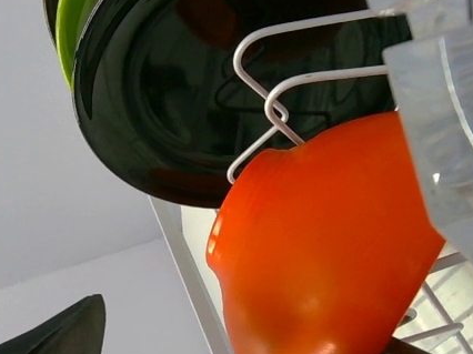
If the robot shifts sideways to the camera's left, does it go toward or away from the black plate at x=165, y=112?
Toward.
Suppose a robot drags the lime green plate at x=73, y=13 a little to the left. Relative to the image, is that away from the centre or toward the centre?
Away from the centre.
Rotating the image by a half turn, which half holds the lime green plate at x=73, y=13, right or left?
Right.
